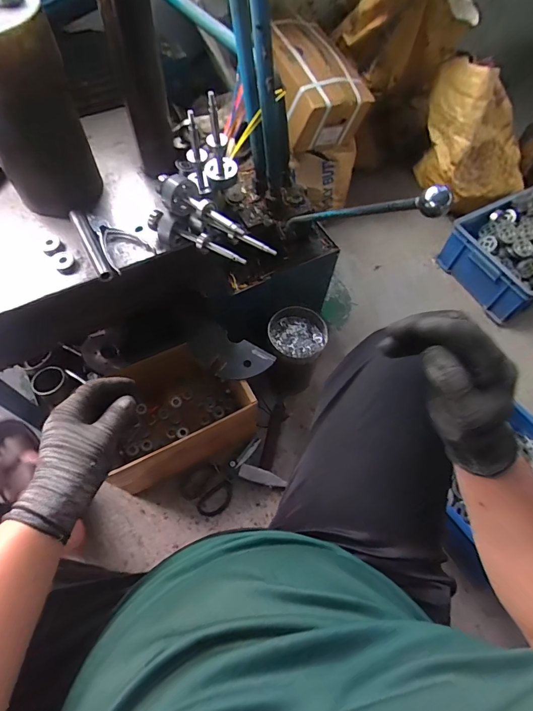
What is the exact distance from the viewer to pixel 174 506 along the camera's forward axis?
2.838 feet

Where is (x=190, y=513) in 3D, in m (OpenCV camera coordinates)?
(-0.167, 0.346, 0.857)

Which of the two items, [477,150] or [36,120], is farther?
[477,150]

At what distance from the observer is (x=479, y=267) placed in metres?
1.080

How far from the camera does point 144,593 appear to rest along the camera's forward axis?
363mm

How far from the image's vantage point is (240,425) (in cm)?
87.9

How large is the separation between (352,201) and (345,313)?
2.145ft

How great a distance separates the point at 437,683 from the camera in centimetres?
24.4

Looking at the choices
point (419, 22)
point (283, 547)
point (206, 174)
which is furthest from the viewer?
point (419, 22)

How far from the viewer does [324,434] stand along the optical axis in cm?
52.5

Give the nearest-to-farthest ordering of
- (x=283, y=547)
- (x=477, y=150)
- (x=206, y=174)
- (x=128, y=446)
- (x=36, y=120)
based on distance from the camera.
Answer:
1. (x=283, y=547)
2. (x=36, y=120)
3. (x=206, y=174)
4. (x=128, y=446)
5. (x=477, y=150)

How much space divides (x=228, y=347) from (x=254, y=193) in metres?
0.317

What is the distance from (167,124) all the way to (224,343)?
0.397m

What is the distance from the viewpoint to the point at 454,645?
0.275 metres

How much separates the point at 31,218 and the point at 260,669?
681mm

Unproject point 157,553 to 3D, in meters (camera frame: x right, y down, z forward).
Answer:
(-0.228, 0.415, 0.821)

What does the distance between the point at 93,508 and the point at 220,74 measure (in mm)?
1131

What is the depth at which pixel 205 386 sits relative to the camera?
94.7cm

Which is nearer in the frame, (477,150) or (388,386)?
(388,386)

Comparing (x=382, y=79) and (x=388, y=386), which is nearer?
(x=388, y=386)

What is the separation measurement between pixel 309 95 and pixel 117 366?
82.9 centimetres

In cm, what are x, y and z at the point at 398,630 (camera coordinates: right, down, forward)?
(9.8, 20.4, 29.0)

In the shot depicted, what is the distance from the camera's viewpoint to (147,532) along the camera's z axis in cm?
83.2
